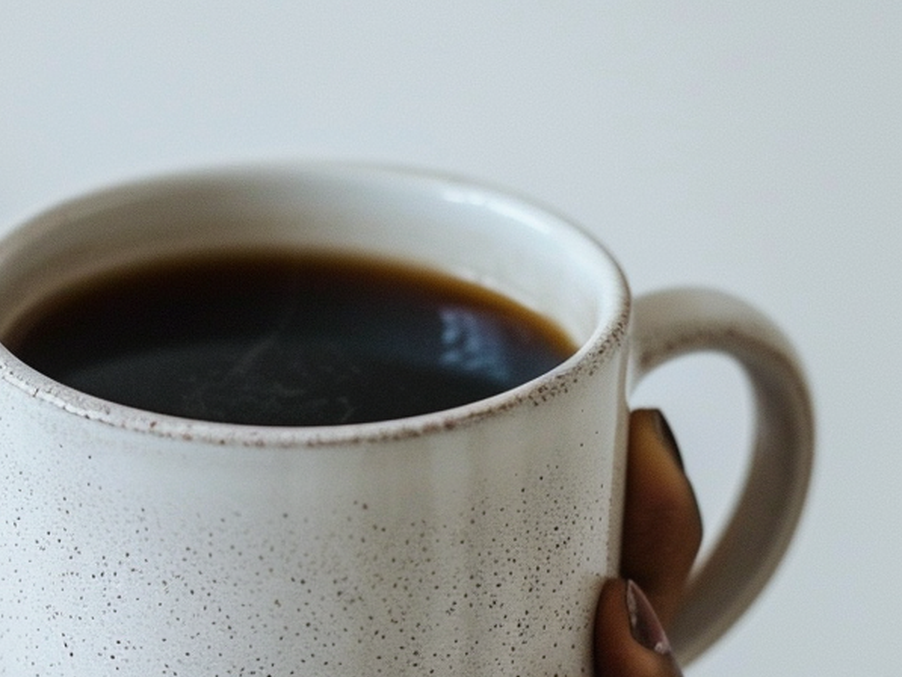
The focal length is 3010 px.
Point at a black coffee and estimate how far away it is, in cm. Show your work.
Pixel: (289, 337)
Edges: (11, 333), (570, 342)
Span in the image = sqrt((570 - 11)^2 + (342 - 333)^2) = 559 px
True span: about 8.4 cm
Depth = focal length * true span / span in the image = 3010 * 8.4 / 559 = 45.2 cm
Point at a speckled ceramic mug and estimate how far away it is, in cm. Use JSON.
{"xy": [324, 559], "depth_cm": 38.4}
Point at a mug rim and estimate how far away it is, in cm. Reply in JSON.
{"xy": [281, 434], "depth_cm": 37.6}
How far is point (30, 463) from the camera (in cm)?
39.5
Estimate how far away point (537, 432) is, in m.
0.391
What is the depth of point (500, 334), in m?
0.453
